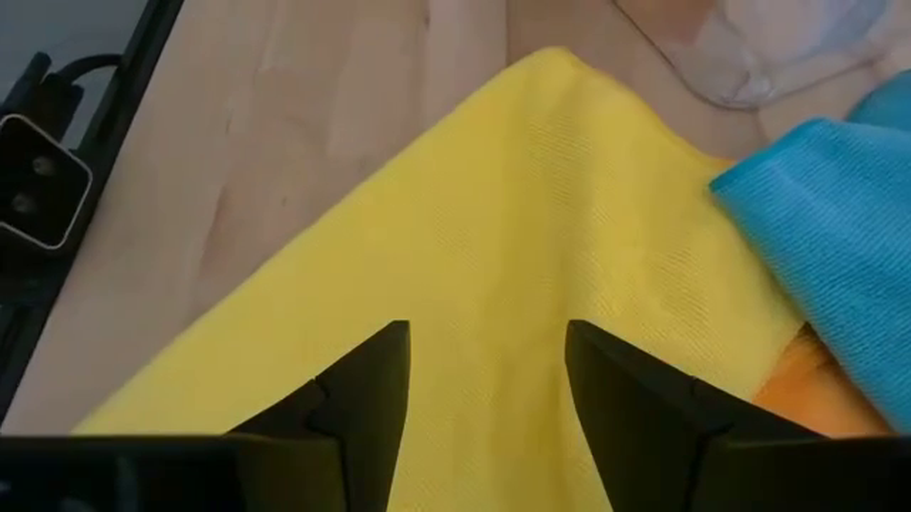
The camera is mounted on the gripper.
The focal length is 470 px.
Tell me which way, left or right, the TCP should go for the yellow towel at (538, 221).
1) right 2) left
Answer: 1
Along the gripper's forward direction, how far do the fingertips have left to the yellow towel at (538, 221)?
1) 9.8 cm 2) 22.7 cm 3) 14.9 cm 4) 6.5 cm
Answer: 1
